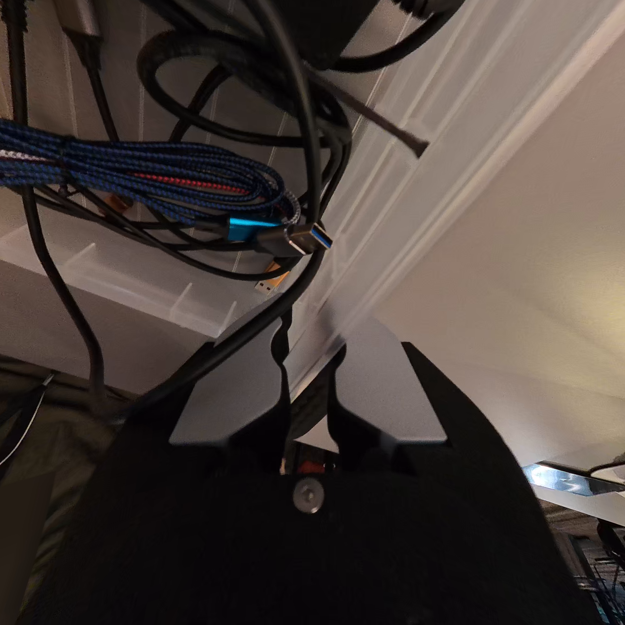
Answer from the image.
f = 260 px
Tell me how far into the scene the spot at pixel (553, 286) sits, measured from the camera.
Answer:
Roughly 18.3 cm from the viewpoint.
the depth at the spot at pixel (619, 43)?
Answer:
Depth: 10.8 cm.
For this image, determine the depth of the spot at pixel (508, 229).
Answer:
The spot at pixel (508, 229) sits about 16.1 cm away.
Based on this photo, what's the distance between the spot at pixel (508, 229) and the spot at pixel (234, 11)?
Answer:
Around 17.9 cm, point to point.
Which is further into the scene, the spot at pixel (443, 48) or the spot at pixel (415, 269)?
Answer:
I think the spot at pixel (415, 269).
